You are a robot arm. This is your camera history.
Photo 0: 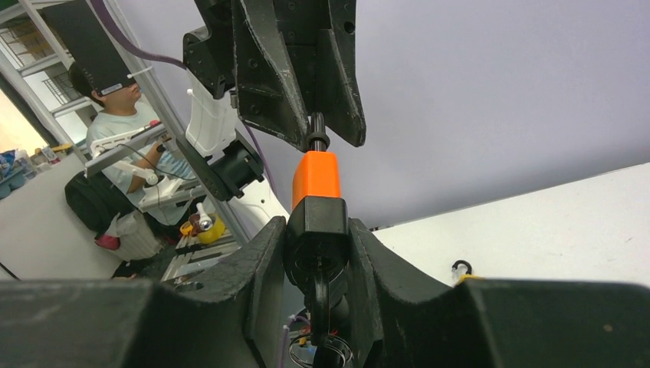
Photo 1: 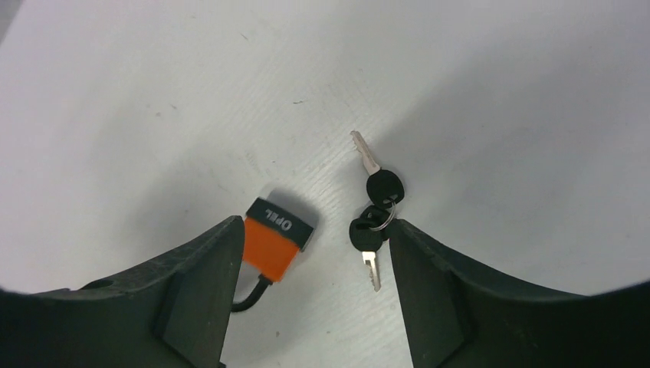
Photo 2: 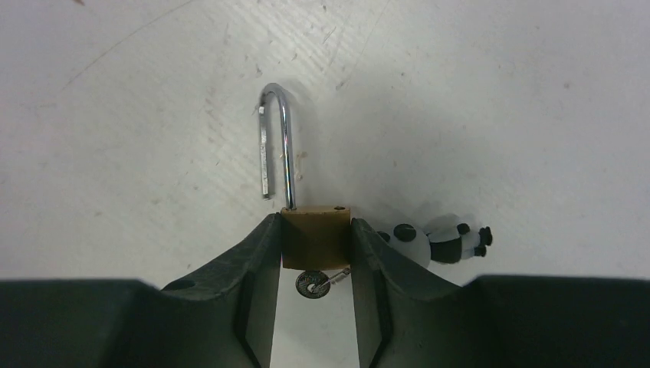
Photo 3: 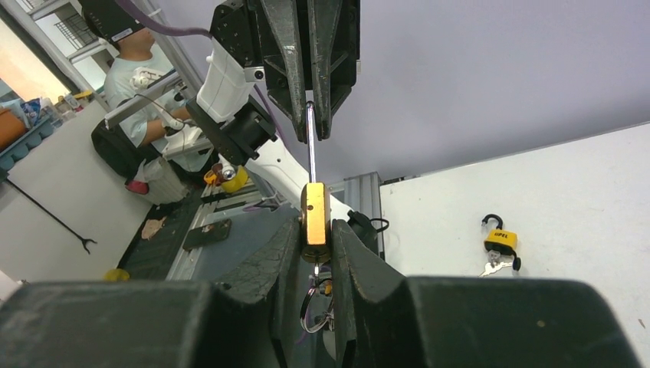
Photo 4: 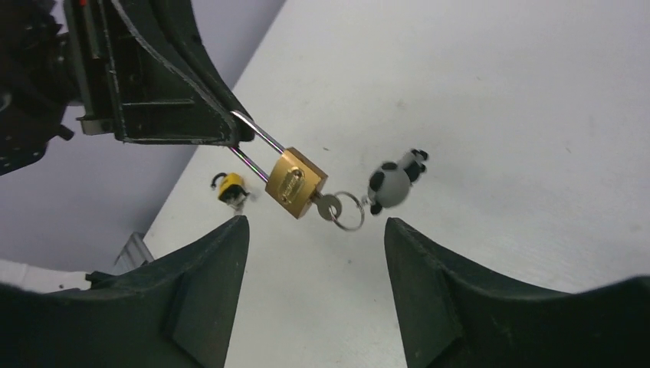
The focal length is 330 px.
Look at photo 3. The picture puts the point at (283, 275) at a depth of 83 mm.
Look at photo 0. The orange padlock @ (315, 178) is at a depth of 128 mm.
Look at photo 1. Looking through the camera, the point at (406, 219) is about 218 mm away.
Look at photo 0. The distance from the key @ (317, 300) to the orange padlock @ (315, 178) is 45 mm.
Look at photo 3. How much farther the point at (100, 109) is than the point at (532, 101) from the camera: 1805 mm.
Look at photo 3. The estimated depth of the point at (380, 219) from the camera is 729 mm.
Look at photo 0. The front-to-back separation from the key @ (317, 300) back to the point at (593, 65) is 551 mm.
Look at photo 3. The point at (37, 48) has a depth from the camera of 2347 mm.
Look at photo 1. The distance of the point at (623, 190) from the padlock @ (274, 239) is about 204 mm.
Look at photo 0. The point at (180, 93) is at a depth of 715 mm.
